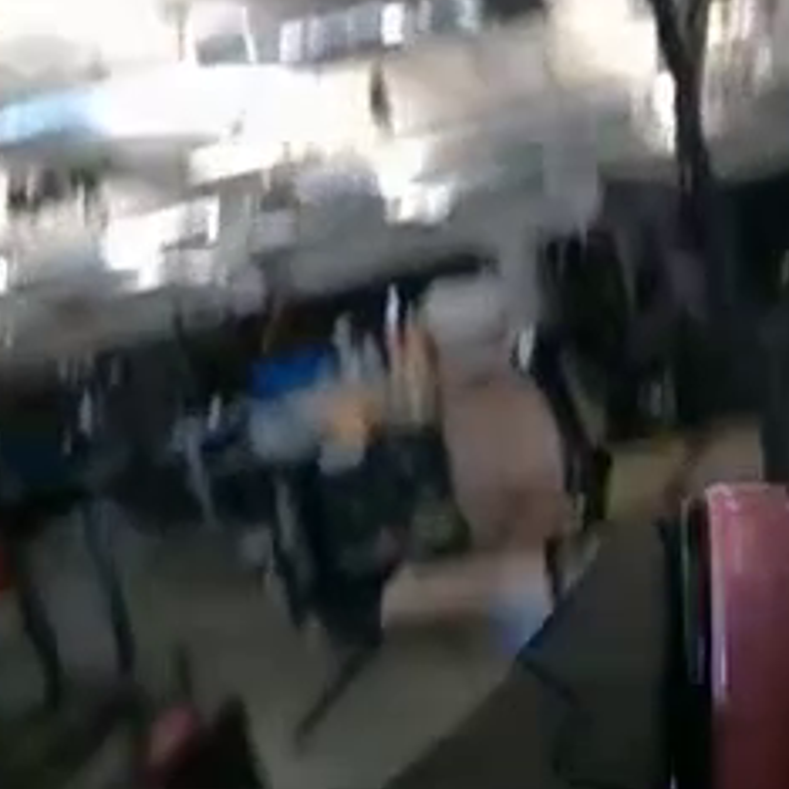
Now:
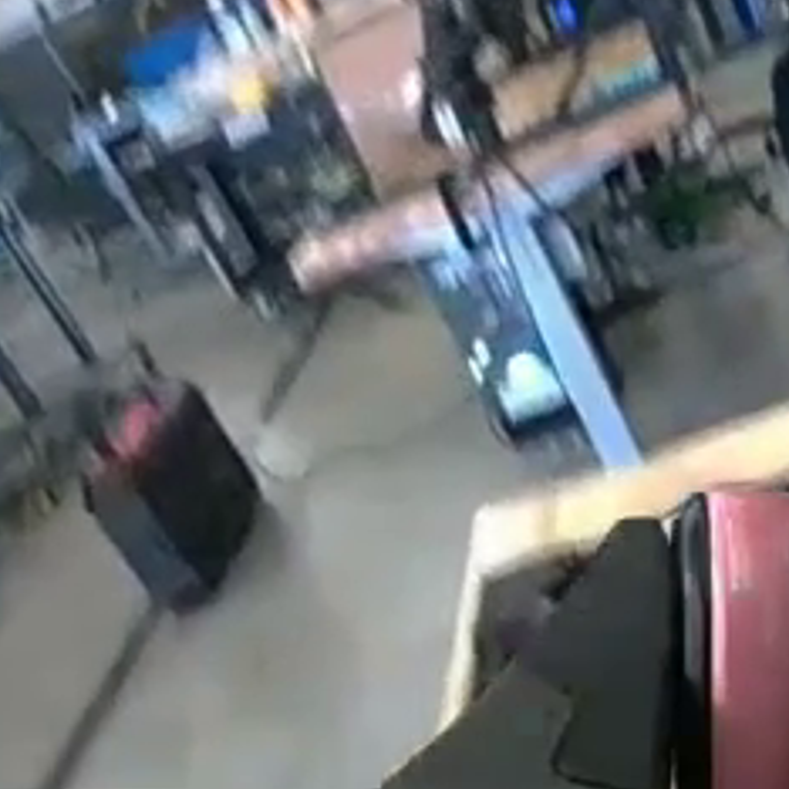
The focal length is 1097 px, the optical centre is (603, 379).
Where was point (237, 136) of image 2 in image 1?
[330, 462]
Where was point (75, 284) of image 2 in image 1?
[136, 573]
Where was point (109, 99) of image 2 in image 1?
[218, 406]
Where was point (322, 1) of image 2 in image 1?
[439, 354]
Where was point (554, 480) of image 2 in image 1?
out of view
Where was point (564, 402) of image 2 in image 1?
out of view
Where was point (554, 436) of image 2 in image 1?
out of view
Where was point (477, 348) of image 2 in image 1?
hidden
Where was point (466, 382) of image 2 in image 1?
hidden
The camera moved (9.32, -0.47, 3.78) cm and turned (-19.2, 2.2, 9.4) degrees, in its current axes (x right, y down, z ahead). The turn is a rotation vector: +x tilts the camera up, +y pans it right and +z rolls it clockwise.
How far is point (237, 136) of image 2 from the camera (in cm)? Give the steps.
In image 1: (330, 462)
Lens distortion: small
Corrected for the turn = (330, 462) rotated by (19.2, -2.2, -9.4) degrees = (264, 138)
Shift in x = 264 − 237 = 27 px
Pixels from centre = 264 − 603 = -339 px
Depth = (focal length × move right − pixels from centre × move ahead) / shift = (1097 × 9.32 − (-339) × 3.78) / 27 = (10224.04 − (-1281.42)) / 27 = 11505.46 / 27 = 426.1 cm
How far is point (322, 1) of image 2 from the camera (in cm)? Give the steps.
In image 1: (439, 354)
Lens distortion: small
Corrected for the turn = (439, 354) rotated by (19.2, -2.2, -9.4) degrees = (350, 3)
Shift in x = 350 − 322 = 28 px
Pixels from centre = 350 − 603 = -253 px
Depth = (focal length × move right − pixels from centre × move ahead) / shift = (1097 × 9.32 − (-253) × 3.78) / 28 = (10224.04 − (-956.34)) / 28 = 11180.38 / 28 = 399.3 cm
